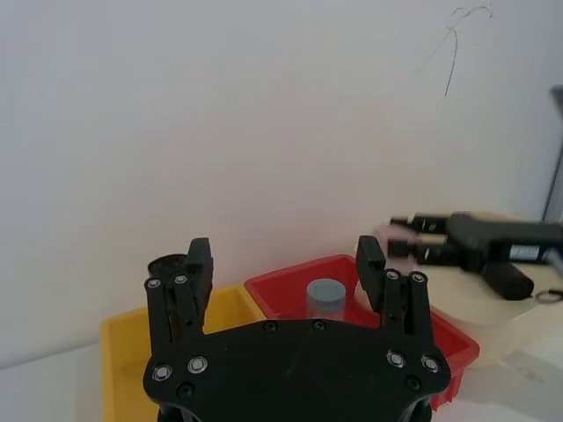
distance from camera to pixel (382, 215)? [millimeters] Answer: 644
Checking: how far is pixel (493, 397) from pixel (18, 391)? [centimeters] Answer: 57.7
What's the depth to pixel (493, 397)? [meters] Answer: 0.424
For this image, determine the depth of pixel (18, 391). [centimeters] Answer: 41.0
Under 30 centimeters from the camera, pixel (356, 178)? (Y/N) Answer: N
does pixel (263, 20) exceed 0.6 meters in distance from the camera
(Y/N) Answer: N
